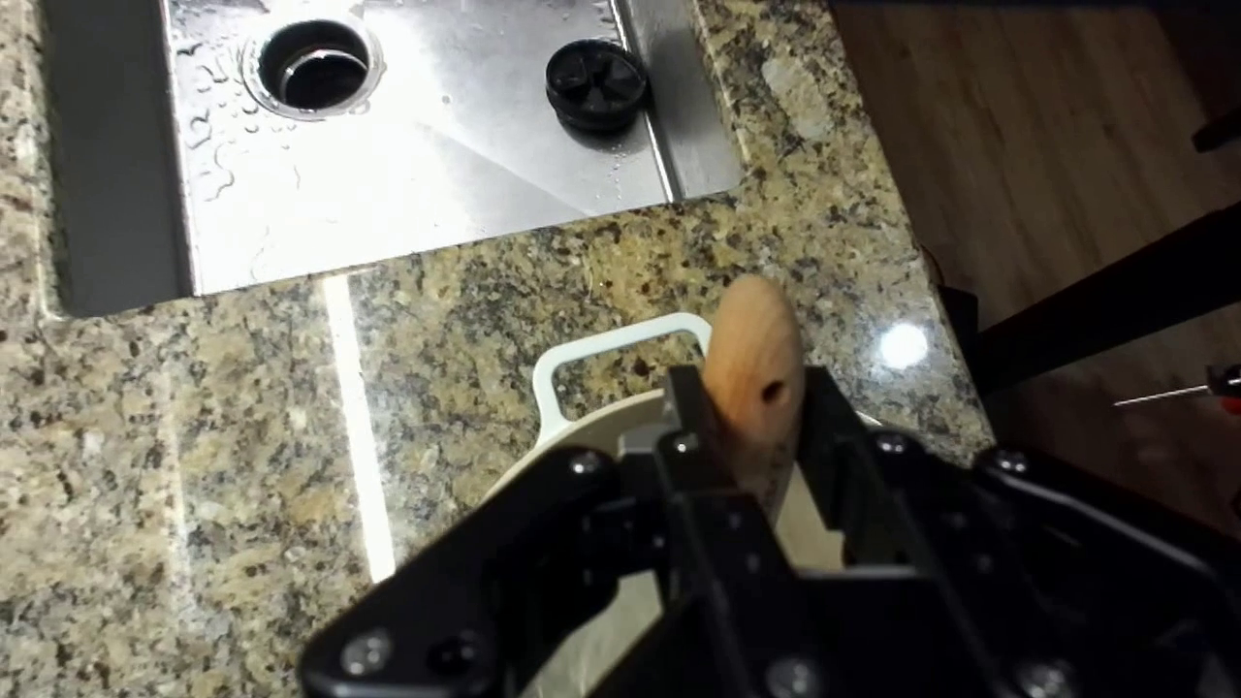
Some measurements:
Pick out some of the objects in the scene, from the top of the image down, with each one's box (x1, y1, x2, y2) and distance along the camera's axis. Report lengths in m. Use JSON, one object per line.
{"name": "stainless steel sink", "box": [47, 0, 741, 314], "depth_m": 0.572}
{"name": "black sink stopper", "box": [546, 39, 649, 132], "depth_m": 0.596}

